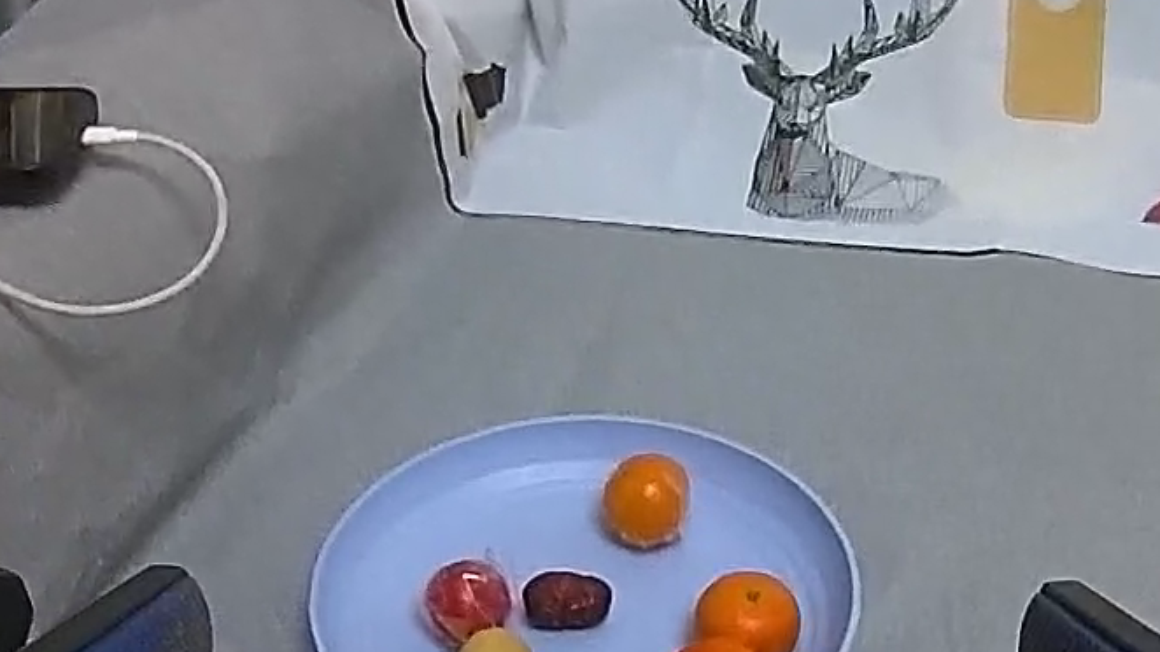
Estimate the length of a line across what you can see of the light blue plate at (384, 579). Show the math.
Actual span ≈ 20.4 cm
Edge pixels: (307, 609), (864, 609)
Span in the image = 864 - 307 = 557 px
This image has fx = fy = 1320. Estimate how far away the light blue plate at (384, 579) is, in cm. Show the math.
Depth = focal length · actual span / span in the image = 1320 · 20.4 / 557 = 48.3 cm
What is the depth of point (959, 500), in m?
0.539
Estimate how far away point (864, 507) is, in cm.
53.9
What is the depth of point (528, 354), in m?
0.653
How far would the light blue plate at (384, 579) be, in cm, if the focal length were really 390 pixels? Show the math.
Depth = focal length · actual span / span in the image = 390 · 20.4 / 557 = 14.3 cm
